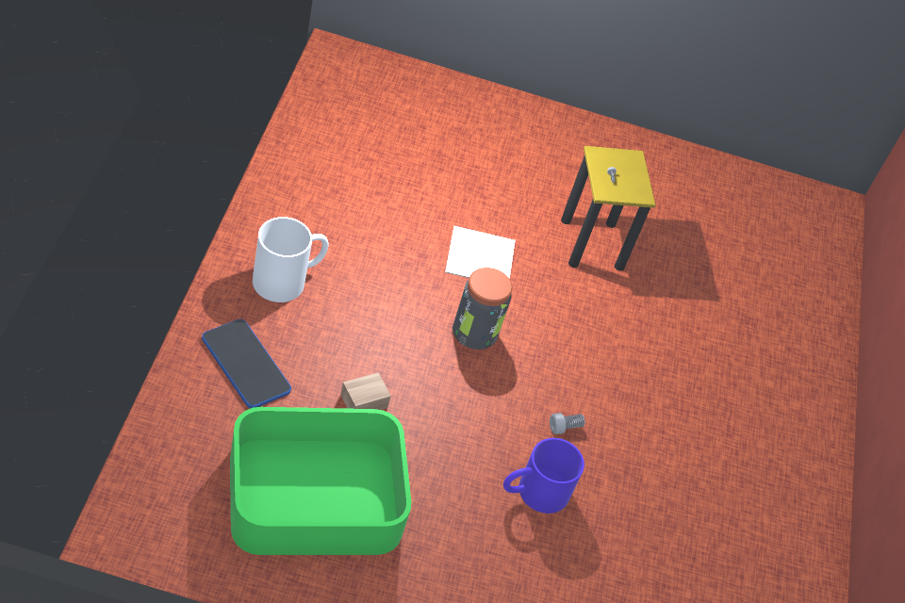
depth to the spot at pixel (342, 522) = 1.89m
the phone at (246, 363) camera depth = 2.10m
3D distance between the bin at (318, 481) and the block at (366, 393) = 0.16m
measured depth of the block at (366, 393) = 2.08m
the bin at (318, 481) distance from lens = 2.00m
farther item, the tile at (478, 252) vs the spot at pixel (488, 512) = the tile at (478, 252)
